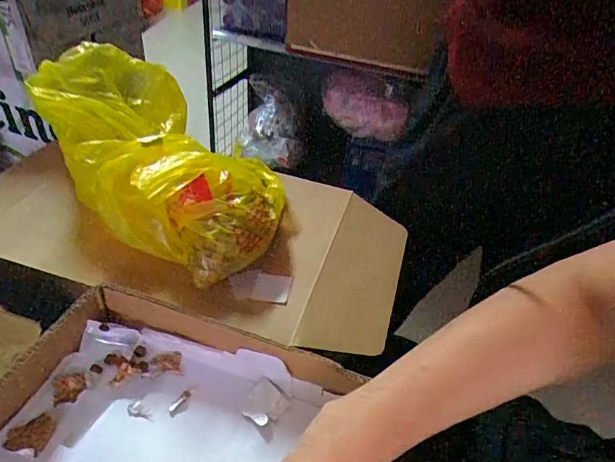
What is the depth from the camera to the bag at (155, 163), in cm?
50.5
